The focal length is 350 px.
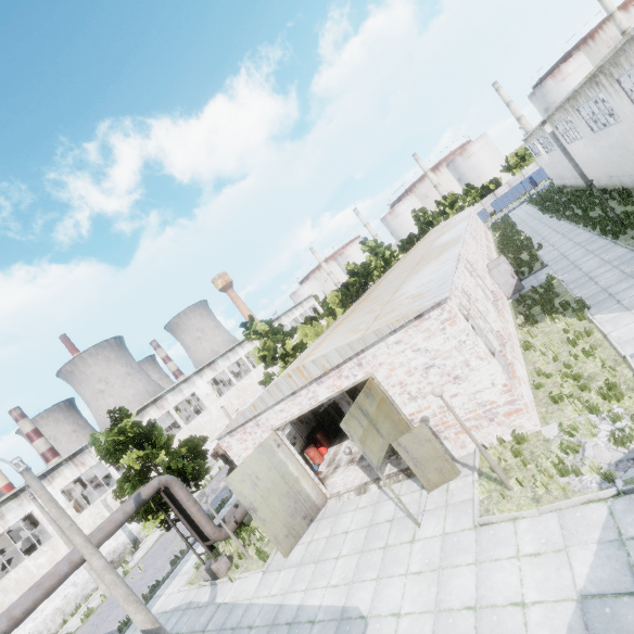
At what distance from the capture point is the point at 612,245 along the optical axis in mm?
18731

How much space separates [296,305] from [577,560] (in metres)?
61.9

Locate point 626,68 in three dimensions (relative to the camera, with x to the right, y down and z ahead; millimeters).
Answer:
(13968, -11175, 15773)

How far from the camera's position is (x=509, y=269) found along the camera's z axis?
2159cm

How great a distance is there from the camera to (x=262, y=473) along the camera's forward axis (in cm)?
1410

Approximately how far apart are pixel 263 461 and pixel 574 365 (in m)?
12.2

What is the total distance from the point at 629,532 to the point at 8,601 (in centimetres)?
3513

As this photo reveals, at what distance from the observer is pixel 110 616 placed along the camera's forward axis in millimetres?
20487

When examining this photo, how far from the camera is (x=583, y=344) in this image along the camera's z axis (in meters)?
12.8

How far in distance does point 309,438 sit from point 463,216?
103 ft

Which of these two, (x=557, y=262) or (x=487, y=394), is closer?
(x=487, y=394)

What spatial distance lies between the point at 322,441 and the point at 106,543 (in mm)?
22648

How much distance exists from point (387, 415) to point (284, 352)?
58.9 feet

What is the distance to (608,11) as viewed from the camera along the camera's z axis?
7878cm

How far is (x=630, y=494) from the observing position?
7235mm

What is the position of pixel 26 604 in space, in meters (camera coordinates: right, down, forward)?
(-9.34, 9.24, 11.08)

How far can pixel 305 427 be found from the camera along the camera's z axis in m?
21.1

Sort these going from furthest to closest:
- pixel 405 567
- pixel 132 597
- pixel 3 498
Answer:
1. pixel 3 498
2. pixel 132 597
3. pixel 405 567

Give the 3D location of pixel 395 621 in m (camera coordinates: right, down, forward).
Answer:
(1.87, 7.25, 8.22)

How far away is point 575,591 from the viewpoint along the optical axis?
640 centimetres

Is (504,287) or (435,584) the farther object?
(504,287)

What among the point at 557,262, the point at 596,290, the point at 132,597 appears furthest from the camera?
the point at 557,262

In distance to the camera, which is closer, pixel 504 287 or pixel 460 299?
pixel 460 299
